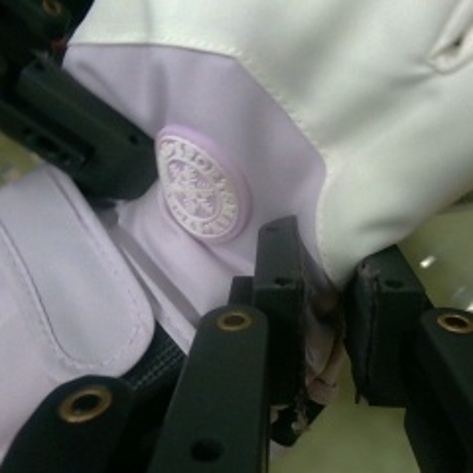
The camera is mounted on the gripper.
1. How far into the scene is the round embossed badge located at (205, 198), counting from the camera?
Somewhere near 9.4 centimetres.
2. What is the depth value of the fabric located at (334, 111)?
About 8.2 centimetres.
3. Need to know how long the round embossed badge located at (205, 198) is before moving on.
My estimate is 2.6 centimetres.
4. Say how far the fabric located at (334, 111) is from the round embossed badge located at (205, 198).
Best guess: 3.3 centimetres.
